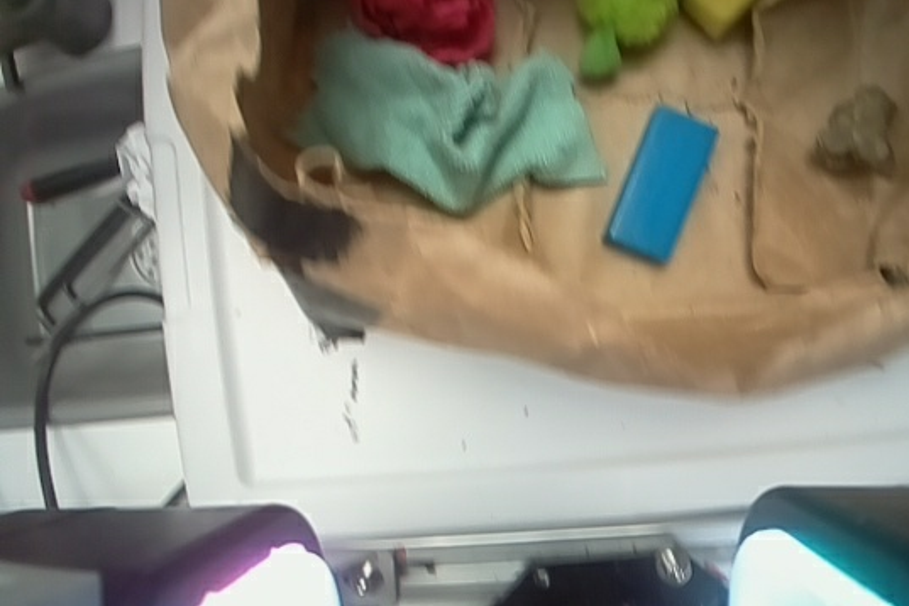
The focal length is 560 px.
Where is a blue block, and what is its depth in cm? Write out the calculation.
Position in the image: (671, 159)
Edge pixels: (634, 253), (689, 117)
Apparent size = √((689 - 634)² + (253 - 117)²) = 147 px
Physical size ≈ 6.5 cm
Depth = focal length · physical size / apparent size = 560 · 6.5 / 147 = 24.8 cm
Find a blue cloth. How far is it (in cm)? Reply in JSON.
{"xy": [457, 132], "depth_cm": 23.3}
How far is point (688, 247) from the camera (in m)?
0.259
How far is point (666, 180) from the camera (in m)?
0.250
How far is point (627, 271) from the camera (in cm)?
26.0
